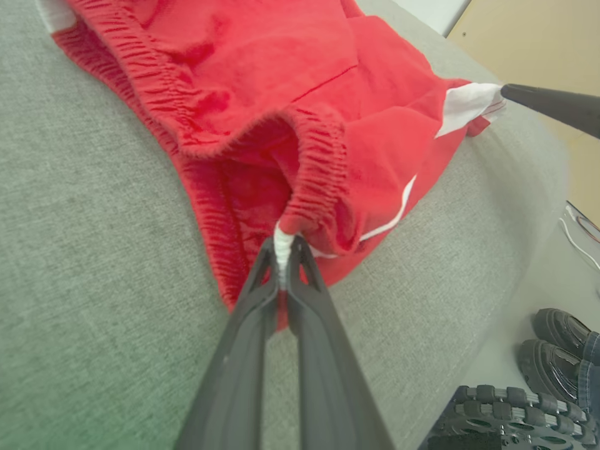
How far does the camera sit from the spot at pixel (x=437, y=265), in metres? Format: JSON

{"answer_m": 0.185}

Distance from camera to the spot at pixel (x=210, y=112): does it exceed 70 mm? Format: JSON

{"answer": true}

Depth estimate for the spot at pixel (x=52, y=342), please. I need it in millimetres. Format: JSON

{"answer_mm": 83}

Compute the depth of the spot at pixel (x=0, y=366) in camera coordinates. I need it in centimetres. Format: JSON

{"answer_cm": 7.4}

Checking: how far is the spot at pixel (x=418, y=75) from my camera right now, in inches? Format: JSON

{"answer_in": 8.5}

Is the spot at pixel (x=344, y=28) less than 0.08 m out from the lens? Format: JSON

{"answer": false}

